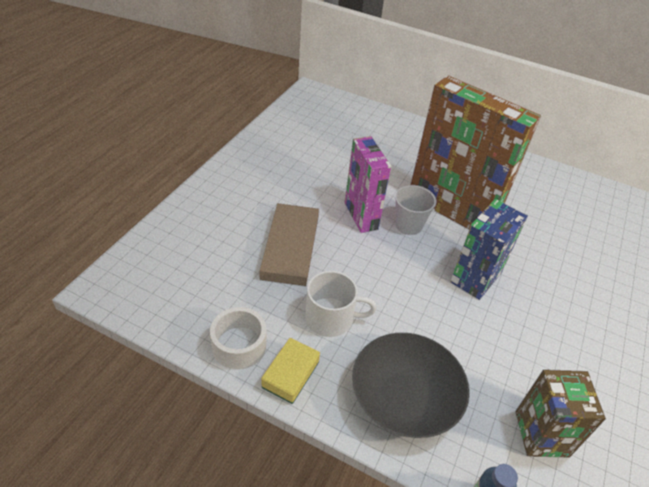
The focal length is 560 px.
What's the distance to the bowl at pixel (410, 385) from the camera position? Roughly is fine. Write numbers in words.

ninety-two centimetres

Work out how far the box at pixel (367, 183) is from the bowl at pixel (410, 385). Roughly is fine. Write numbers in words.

thirty-nine centimetres

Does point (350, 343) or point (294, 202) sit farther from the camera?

point (294, 202)

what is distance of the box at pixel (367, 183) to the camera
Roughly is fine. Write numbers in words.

one hundred seven centimetres

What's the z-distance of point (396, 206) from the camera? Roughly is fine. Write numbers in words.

one hundred fourteen centimetres

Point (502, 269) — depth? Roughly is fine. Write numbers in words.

one hundred nine centimetres

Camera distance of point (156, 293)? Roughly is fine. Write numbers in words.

one hundred one centimetres

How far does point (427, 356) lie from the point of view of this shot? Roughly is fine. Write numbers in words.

ninety-three centimetres

